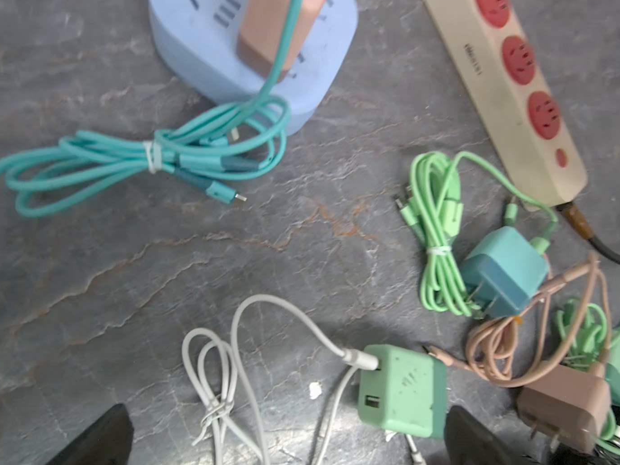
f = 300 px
1. Of left or right, which half of the picture contains the beige power strip?
right
2. Say someone nudges the beige power strip straight away from the middle of the picture. Would it slide left or right?
right
